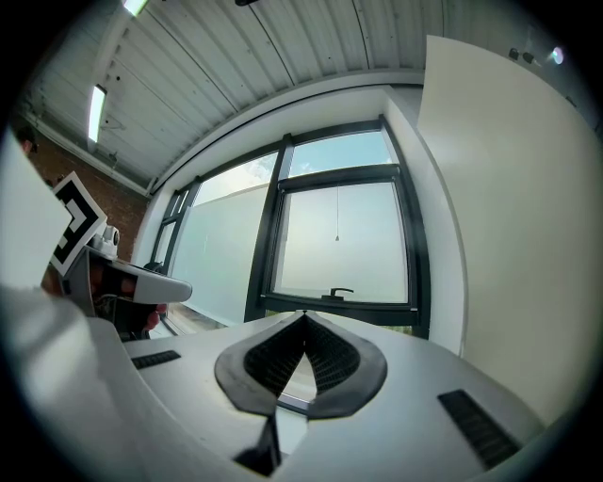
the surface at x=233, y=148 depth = 1.4 meters
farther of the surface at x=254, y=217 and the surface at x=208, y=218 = the surface at x=208, y=218
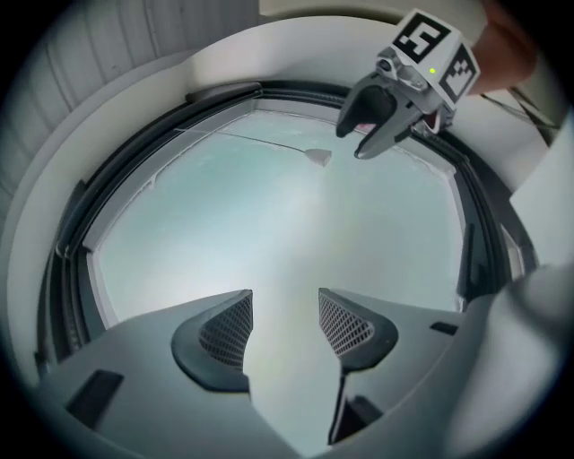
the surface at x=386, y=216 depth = 0.2 meters
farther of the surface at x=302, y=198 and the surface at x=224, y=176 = the surface at x=224, y=176
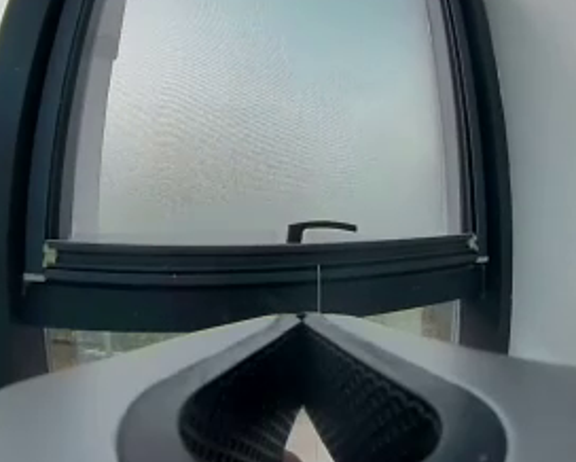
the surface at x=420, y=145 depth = 0.7 meters
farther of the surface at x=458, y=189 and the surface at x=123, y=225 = the surface at x=458, y=189
